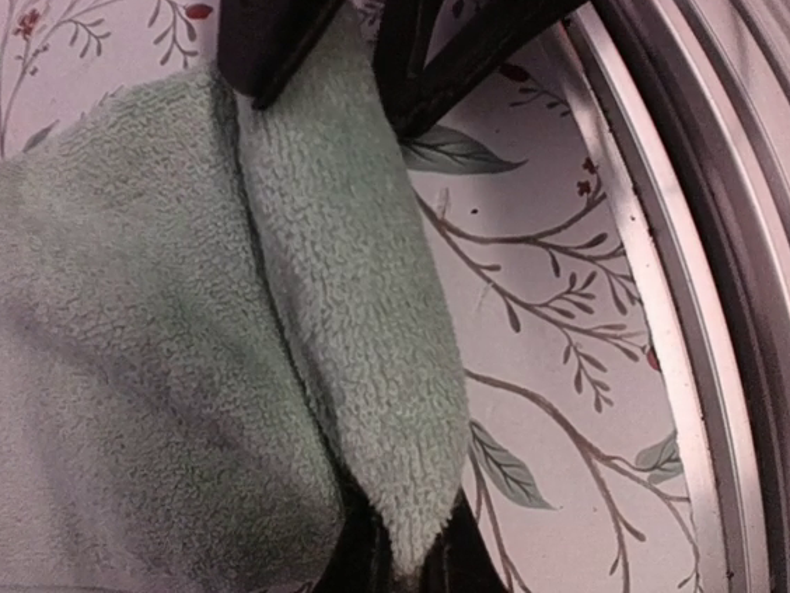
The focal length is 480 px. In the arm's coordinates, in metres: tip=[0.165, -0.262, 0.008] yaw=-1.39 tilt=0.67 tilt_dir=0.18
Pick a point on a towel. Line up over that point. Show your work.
Towel: pixel (209, 334)
Where the gripper would land: (411, 491)
Gap right in the image ≈ -0.045 m
Gap up in the image ≈ 0.035 m
Image right, in the arm's axes = (cos(yaw), sin(yaw)) = (cos(-1.39), sin(-1.39)) = (0.180, -0.984)
Image up, in the arm's axes = (-sin(yaw), cos(yaw)) = (0.984, 0.180)
Move = gap right × image right + gap up × image up = -0.045 × (0.180, -0.984) + 0.035 × (0.984, 0.180) = (0.026, 0.051) m
Target = tip + move = (0.165, -0.262) + (0.026, 0.051) = (0.191, -0.211) m
Length of the move = √(0.026² + 0.051²) = 0.057 m
Lined up before the move (within 0.02 m)? 0.057 ≥ 0.02, so no
